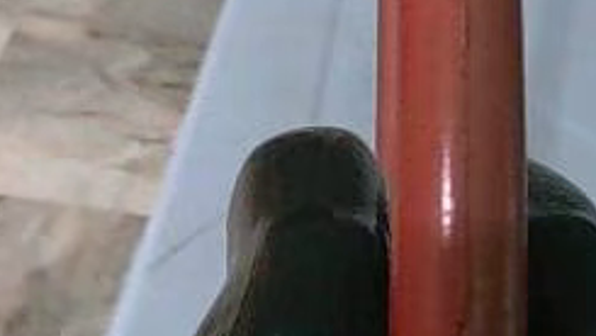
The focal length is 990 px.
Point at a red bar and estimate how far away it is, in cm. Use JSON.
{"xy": [453, 23], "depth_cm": 7.0}
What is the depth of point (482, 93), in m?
0.07
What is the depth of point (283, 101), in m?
0.25
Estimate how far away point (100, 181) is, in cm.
118.2
